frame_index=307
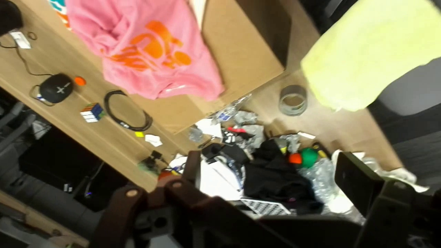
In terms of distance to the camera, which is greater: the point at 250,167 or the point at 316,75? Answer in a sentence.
That would be the point at 250,167.
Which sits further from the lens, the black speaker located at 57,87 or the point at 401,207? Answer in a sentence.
The black speaker located at 57,87 is the farther one.
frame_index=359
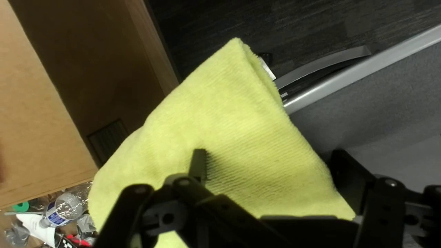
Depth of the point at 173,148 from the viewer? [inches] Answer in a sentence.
That's 6.1in.
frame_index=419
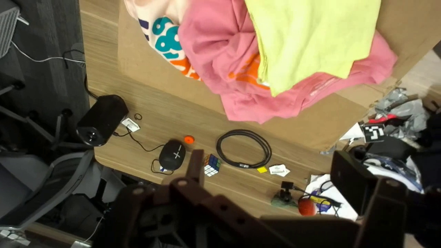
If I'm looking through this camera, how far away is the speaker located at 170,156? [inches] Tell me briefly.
38.0in, roughly.
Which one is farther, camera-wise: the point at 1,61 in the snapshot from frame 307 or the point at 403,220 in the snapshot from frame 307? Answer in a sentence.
It would be the point at 1,61 in the snapshot from frame 307.
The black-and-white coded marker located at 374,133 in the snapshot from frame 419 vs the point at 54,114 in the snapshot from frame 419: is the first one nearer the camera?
Yes.
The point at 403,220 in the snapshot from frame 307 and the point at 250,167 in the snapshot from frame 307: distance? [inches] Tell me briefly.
Just about 36.4in.
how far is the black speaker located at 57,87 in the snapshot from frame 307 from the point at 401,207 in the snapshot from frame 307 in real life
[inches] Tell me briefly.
Looks like 44.5in.
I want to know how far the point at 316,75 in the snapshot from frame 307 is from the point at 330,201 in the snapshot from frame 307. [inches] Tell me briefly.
Approximately 29.1in.
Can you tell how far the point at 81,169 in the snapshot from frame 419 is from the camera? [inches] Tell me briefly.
Somewhere near 65.0in.
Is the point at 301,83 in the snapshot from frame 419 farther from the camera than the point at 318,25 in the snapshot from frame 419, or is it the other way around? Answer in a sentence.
The point at 301,83 in the snapshot from frame 419 is deeper.
